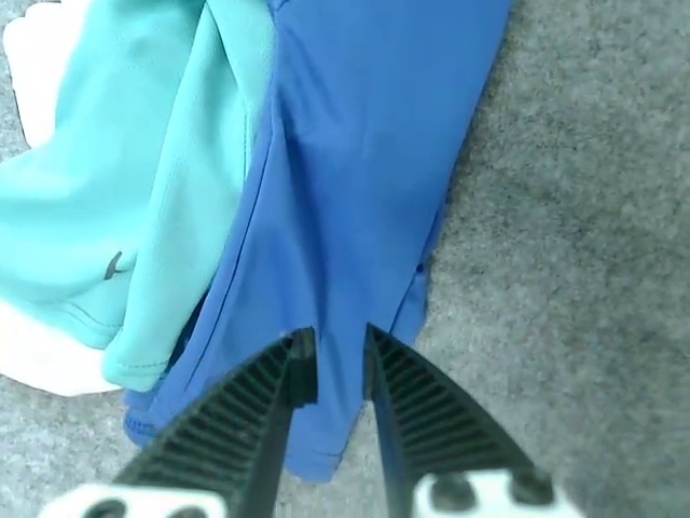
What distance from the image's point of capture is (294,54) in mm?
166

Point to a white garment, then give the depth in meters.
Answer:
[27, 362], 0.231 meters

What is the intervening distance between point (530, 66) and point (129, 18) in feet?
0.566

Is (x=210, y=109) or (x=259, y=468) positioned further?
(x=210, y=109)

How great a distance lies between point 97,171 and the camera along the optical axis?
0.584 ft

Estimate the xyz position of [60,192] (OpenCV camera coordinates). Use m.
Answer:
(-0.105, -0.025, 0.181)

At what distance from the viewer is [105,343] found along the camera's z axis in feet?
0.736

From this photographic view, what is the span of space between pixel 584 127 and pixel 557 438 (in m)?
0.155

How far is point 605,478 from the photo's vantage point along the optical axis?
252 millimetres

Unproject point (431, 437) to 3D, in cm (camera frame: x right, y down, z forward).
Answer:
(1.5, 2.9, 8.0)

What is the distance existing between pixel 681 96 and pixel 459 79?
4.83 inches

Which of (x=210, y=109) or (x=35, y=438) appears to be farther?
(x=35, y=438)

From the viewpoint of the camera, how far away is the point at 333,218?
0.192 metres

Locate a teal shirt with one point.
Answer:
(130, 162)

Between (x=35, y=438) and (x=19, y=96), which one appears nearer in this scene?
(x=19, y=96)

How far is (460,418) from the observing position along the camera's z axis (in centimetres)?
8.4

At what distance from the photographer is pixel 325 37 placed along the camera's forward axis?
0.548 ft

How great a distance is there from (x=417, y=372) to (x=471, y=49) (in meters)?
0.138

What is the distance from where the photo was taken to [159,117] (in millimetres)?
173
